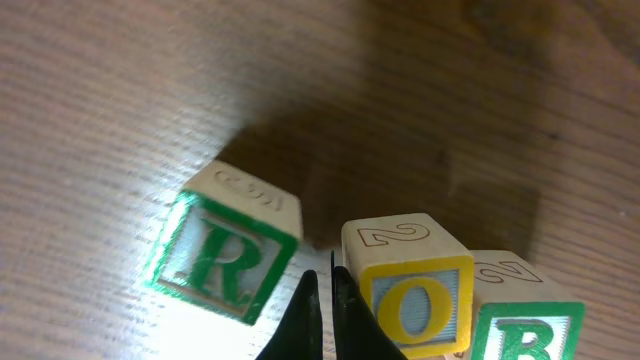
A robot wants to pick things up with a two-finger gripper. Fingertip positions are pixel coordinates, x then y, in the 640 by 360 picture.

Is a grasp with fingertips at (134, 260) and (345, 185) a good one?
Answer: Yes

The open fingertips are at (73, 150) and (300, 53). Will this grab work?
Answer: No

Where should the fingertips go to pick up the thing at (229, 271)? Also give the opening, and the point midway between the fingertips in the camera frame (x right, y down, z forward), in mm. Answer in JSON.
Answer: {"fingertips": [[150, 186], [314, 258]], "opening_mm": 53, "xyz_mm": [-24, 14, 98]}

